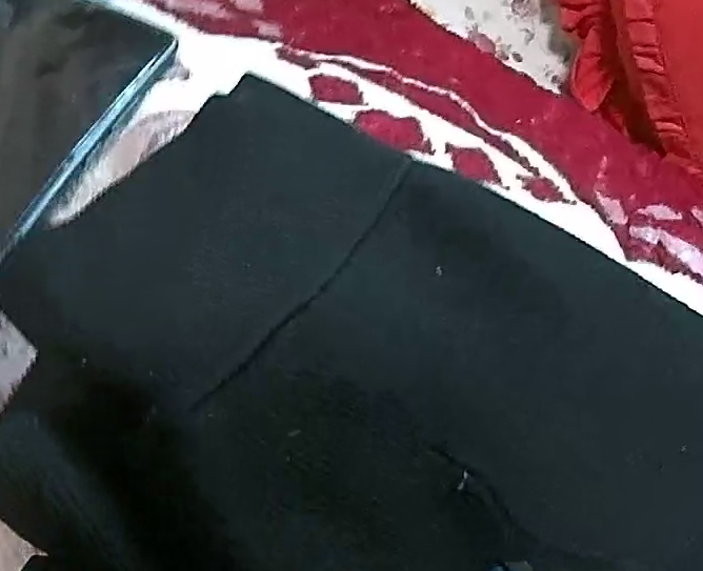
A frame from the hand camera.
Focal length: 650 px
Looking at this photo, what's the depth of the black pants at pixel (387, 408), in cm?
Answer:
11.9 centimetres
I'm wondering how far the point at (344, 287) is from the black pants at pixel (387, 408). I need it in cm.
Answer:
2.7 centimetres
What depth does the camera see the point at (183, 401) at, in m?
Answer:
0.110 metres
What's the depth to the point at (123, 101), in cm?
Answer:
19.2 centimetres
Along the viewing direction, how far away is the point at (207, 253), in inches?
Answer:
5.2 inches
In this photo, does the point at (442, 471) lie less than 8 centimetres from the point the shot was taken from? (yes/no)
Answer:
no
